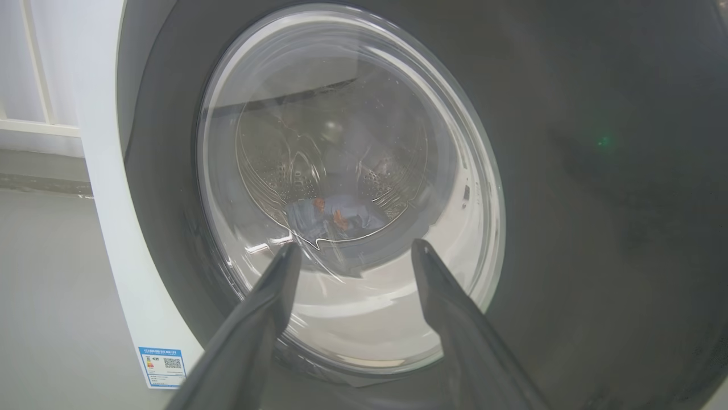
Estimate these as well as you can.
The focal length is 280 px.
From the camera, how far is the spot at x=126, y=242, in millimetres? Close to 355mm.
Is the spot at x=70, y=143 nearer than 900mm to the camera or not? no
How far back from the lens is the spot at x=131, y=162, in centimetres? 28.9cm or so.
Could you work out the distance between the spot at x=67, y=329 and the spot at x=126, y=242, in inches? I get 18.9in.
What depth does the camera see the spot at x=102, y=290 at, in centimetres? Close to 71.1cm.
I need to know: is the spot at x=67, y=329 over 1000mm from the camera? no
